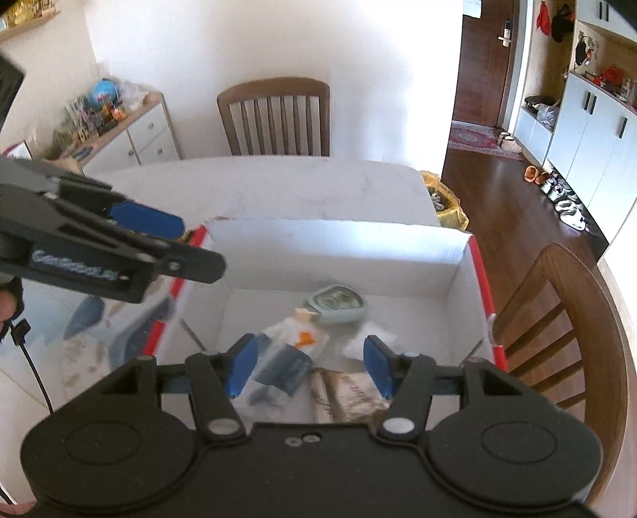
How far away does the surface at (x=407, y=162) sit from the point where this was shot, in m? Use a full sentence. From the viewpoint of this photo, the surface at (x=407, y=162) is 1.249 meters away.
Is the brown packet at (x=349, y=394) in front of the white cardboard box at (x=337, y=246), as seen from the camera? Yes.
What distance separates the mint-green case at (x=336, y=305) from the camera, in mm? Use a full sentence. The mint-green case at (x=336, y=305) has a depth from the camera of 301 millimeters.
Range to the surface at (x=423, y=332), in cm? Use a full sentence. Along the camera's viewing axis, the surface at (x=423, y=332) is 31.3 centimeters out.
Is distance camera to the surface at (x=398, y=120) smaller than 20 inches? No.
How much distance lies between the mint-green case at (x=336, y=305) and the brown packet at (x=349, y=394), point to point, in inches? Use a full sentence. The real-world distance between the mint-green case at (x=336, y=305) and the brown packet at (x=349, y=394) is approximately 3.7 inches.
